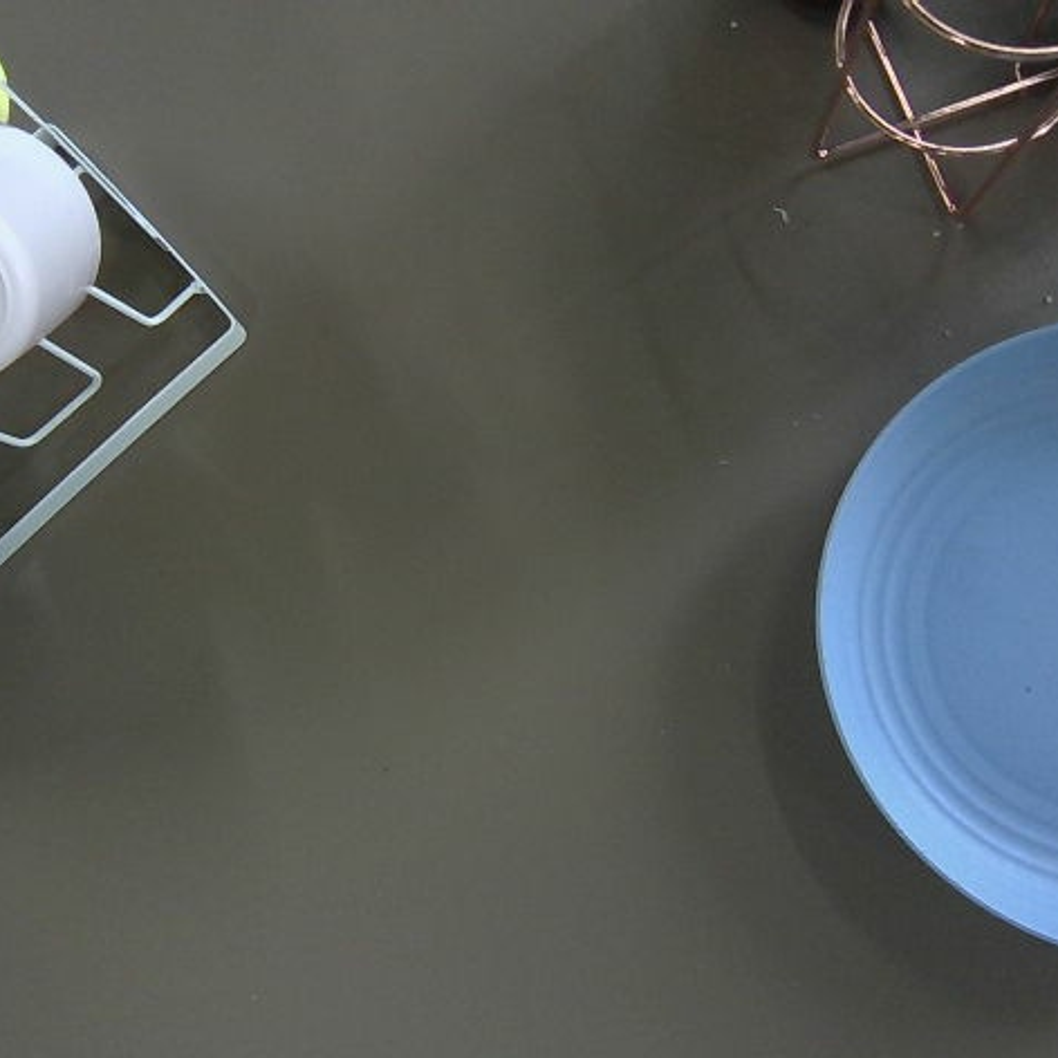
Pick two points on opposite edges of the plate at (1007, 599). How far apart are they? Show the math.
Physical span ≈ 20.3 cm
Edges: (1008, 341), (1008, 917)
Span in pixels = 917 − 341 = 576 px
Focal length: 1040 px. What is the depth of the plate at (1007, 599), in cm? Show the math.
Depth = focal length × physical span / span in pixels = 1040 × 20.3 / 576 = 36.7 cm
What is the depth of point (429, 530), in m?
0.419
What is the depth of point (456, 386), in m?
0.425
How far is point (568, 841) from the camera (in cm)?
39.7
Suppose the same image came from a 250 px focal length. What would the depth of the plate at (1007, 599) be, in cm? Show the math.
Depth = focal length × physical span / span in pixels = 250 × 20.3 / 576 = 8.8 cm
